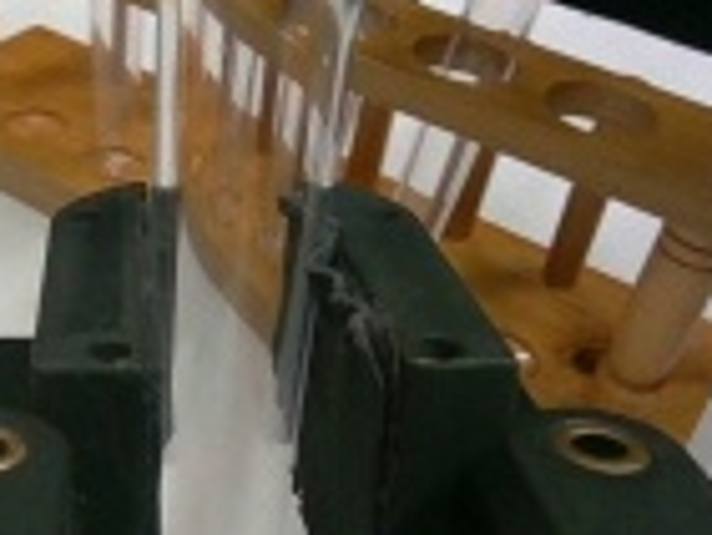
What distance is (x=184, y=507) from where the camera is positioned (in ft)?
0.30

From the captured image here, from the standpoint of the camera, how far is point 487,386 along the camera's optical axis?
79 millimetres

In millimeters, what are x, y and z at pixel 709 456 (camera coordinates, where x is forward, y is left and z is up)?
(292, -83, -46)

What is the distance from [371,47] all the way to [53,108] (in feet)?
0.42

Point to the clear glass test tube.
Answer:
(239, 264)

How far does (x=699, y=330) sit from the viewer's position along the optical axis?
303 millimetres

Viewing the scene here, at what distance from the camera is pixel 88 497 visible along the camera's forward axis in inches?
3.06

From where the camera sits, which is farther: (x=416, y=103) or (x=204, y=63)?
(x=416, y=103)

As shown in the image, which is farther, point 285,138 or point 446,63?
point 446,63

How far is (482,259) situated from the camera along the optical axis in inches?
12.21

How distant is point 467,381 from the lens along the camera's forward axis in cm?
7.8

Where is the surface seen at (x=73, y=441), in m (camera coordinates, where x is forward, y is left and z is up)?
(0.075, 0.020, -0.012)

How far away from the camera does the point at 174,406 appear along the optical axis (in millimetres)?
85

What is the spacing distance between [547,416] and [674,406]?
0.21 meters

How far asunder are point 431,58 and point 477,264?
0.241 feet

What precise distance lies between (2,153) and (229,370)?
0.25m

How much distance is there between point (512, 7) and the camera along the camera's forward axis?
0.24 meters

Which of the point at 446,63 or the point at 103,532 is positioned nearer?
the point at 103,532

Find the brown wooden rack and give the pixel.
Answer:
(618,143)
